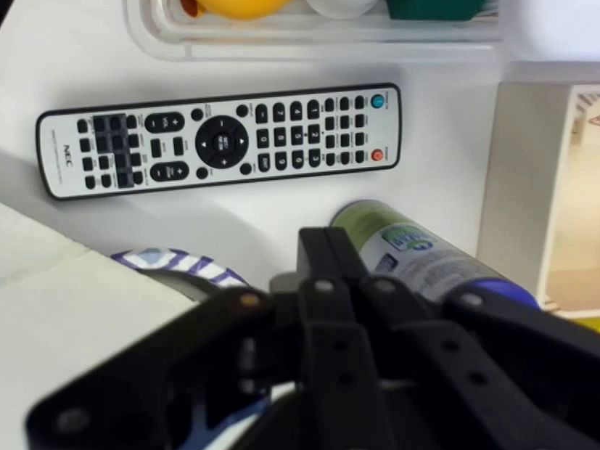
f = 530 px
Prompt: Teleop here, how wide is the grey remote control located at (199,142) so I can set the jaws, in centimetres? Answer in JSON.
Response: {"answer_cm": 5.0}

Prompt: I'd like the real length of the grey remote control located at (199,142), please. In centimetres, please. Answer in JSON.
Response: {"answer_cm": 21.4}

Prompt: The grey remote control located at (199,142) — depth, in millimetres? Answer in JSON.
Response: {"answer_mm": 307}

